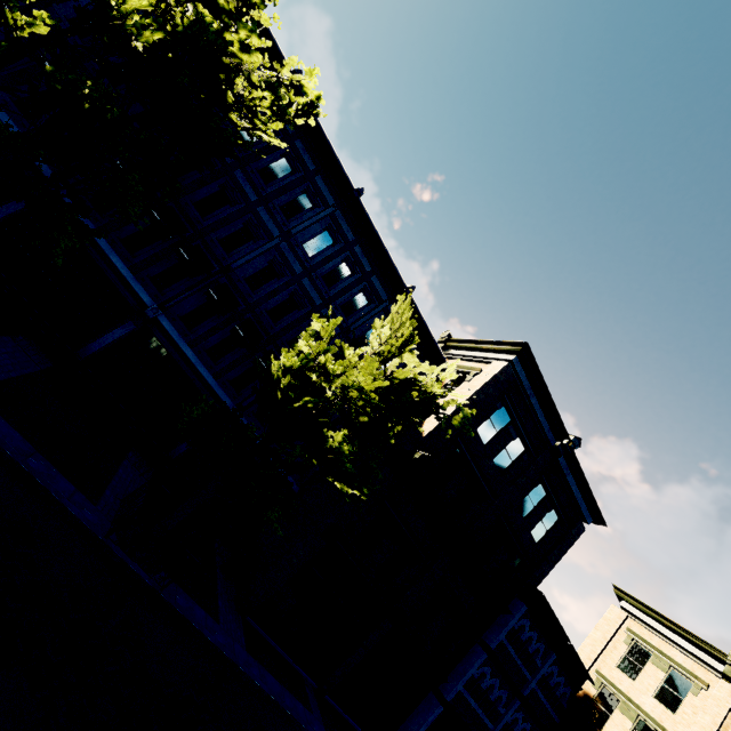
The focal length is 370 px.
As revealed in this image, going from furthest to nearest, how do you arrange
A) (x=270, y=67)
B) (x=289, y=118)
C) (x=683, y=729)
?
1. (x=683, y=729)
2. (x=270, y=67)
3. (x=289, y=118)

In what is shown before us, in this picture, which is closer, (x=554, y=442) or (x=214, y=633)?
(x=214, y=633)

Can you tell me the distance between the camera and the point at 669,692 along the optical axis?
18328 millimetres

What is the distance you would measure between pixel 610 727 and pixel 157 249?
30681mm

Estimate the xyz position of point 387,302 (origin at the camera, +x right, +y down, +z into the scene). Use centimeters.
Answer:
(110, -314, 1812)

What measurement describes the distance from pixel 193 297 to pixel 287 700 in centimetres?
1424

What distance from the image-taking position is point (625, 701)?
1866cm

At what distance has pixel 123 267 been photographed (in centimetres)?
1347

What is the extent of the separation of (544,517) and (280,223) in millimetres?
19124

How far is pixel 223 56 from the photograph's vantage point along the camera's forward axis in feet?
30.1

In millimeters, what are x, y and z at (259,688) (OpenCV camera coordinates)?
(-2981, 9104, 10312)

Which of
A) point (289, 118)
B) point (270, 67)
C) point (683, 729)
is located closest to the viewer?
point (289, 118)

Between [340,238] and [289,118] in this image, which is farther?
[340,238]

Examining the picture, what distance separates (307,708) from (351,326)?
14351 millimetres

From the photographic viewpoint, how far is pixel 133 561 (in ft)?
29.0

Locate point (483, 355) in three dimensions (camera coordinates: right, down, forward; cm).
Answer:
(577, -47, 1783)

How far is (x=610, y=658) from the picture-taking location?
67.2 ft

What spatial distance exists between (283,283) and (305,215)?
3.26 m

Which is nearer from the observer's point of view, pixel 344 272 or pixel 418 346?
pixel 344 272

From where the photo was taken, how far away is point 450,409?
50.1 feet

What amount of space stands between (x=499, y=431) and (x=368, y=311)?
832 centimetres

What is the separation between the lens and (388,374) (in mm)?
11836

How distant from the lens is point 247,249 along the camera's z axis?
15.4 m
